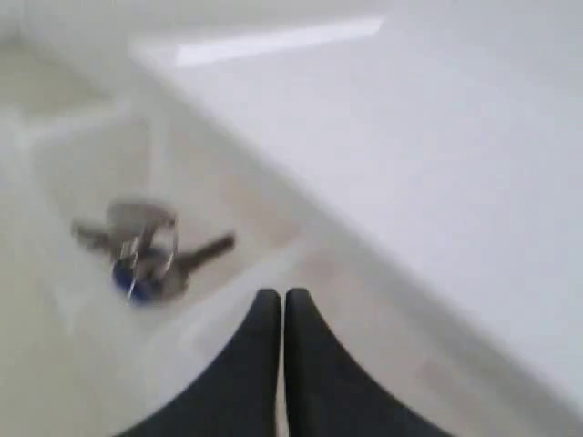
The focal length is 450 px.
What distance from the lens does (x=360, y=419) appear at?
63 millimetres

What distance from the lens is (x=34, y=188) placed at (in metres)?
0.53

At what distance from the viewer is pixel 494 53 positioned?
15.17 inches

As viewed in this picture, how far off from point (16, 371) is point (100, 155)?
12.58 inches

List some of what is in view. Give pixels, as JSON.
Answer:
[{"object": "keys", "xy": [147, 250]}]

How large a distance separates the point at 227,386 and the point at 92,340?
37.0cm

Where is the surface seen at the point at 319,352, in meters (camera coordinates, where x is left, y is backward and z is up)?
(-0.005, -0.084, -0.029)

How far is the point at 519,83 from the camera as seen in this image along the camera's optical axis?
37.5 centimetres

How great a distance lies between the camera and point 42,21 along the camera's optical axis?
0.72 metres

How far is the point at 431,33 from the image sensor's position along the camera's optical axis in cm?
40.3

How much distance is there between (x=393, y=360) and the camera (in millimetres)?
379

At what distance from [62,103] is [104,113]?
68 millimetres

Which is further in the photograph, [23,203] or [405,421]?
[23,203]

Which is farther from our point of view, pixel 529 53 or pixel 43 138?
pixel 43 138

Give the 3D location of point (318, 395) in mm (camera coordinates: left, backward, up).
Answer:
(-4, -70, -30)

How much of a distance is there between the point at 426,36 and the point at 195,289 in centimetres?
32.1

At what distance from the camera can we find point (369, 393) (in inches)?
2.81

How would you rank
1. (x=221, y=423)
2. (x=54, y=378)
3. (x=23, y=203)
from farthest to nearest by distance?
(x=23, y=203) > (x=54, y=378) > (x=221, y=423)
